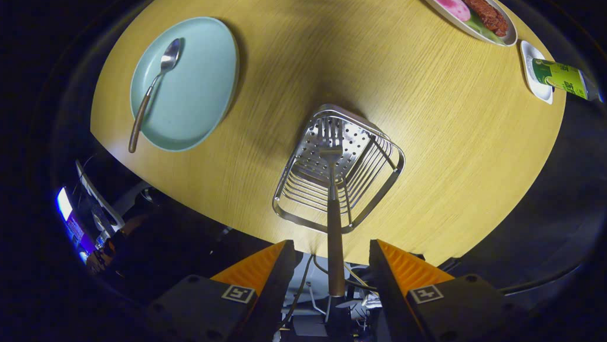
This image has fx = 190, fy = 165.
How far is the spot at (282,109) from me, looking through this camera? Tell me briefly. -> 0.211 metres, roughly.
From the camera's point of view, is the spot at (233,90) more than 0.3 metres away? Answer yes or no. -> no
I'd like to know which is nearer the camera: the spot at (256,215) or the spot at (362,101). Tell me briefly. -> The spot at (362,101) is closest.
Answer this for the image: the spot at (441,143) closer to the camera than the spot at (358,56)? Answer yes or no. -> no
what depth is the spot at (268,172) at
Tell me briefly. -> Around 0.257 metres.
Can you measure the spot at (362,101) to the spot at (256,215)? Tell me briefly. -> I get 0.249 metres.
